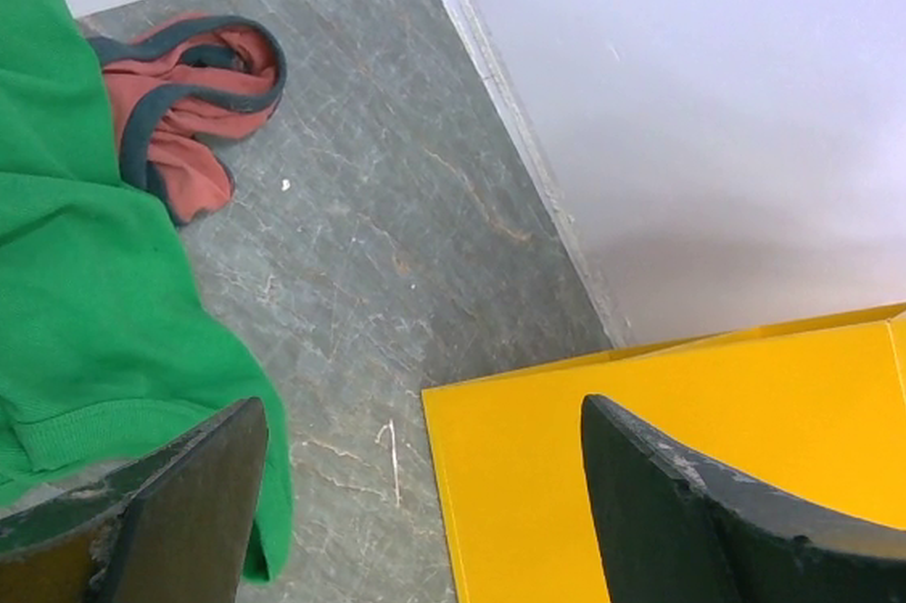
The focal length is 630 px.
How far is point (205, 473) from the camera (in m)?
0.11
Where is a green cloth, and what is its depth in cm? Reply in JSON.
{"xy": [34, 269], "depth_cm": 29.0}
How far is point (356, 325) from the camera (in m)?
0.50
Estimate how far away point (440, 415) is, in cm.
53.0
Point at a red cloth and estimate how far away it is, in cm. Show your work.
Location: (197, 106)
Edges: (179, 19), (223, 206)
Size in pixels = √((223 - 179)² + (206 - 19)²) = 192 px
True size ≈ 12.8 cm
Depth = focal length · true size / size in pixels = 630 · 12.8 / 192 = 42.0 cm
